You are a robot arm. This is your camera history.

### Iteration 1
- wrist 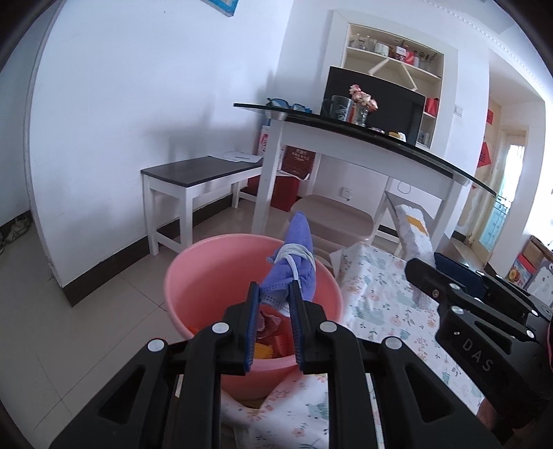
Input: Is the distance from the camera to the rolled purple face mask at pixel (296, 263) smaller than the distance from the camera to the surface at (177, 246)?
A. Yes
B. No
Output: A. Yes
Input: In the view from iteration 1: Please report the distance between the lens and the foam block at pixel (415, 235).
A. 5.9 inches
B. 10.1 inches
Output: A. 5.9 inches

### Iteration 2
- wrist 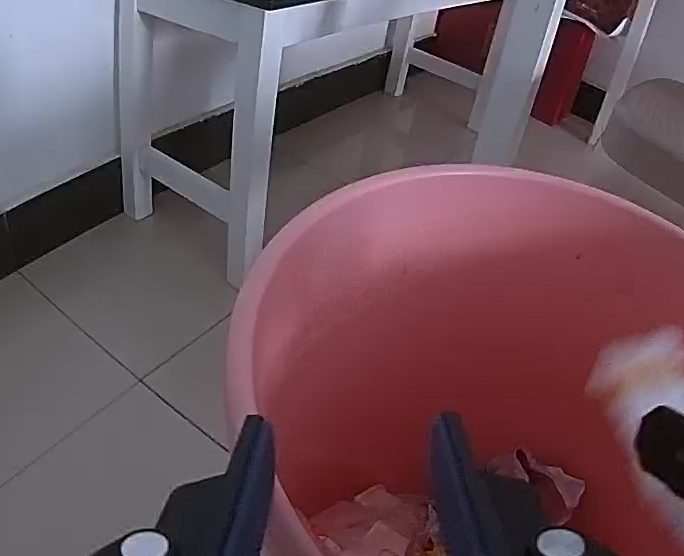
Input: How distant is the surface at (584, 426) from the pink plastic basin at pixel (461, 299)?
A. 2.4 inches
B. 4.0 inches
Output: B. 4.0 inches
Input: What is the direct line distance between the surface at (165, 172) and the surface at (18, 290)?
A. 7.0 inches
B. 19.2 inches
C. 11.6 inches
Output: C. 11.6 inches
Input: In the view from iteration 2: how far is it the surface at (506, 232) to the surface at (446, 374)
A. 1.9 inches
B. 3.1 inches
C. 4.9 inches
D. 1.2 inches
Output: B. 3.1 inches
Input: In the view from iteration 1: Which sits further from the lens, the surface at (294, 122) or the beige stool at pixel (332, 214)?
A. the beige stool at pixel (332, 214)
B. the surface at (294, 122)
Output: A. the beige stool at pixel (332, 214)
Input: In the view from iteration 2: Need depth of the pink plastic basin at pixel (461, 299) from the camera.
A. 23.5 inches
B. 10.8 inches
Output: B. 10.8 inches
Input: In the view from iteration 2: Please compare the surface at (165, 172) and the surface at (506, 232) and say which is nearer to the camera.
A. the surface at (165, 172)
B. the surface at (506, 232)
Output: B. the surface at (506, 232)
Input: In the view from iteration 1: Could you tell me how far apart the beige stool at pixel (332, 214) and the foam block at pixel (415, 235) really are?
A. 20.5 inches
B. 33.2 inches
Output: A. 20.5 inches
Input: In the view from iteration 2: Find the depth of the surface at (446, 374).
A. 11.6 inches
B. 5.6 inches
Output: A. 11.6 inches
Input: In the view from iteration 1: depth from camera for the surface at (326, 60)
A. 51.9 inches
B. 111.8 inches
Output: A. 51.9 inches
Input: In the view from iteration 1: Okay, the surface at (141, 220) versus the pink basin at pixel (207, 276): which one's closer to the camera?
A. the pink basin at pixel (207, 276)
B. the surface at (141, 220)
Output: A. the pink basin at pixel (207, 276)
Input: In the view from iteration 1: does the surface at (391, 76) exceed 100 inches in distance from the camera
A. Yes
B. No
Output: B. No
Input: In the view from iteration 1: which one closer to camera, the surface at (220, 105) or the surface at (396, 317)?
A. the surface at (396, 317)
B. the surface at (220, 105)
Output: A. the surface at (396, 317)
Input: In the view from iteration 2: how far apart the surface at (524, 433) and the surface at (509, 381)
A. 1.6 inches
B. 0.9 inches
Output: A. 1.6 inches
